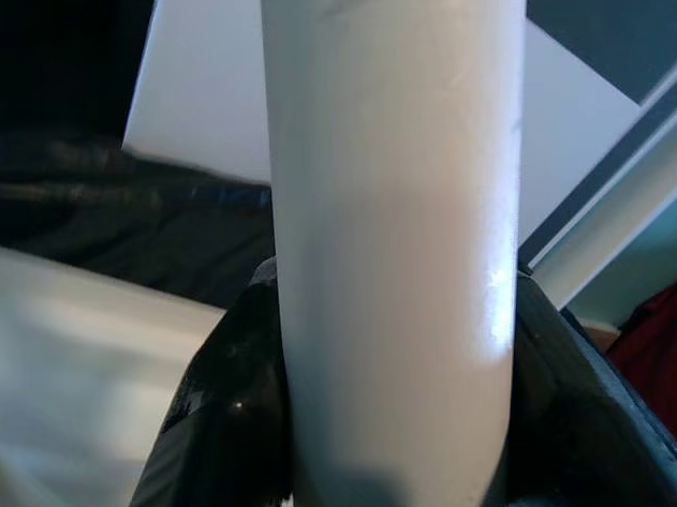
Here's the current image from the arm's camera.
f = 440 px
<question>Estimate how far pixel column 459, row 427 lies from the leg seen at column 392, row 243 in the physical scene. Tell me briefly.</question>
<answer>approx 25mm</answer>
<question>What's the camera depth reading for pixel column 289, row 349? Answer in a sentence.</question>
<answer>That's 61mm.</answer>
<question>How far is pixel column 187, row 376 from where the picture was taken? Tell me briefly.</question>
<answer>58mm, roughly.</answer>
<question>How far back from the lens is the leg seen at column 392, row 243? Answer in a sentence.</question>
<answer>I'd say 53mm.</answer>
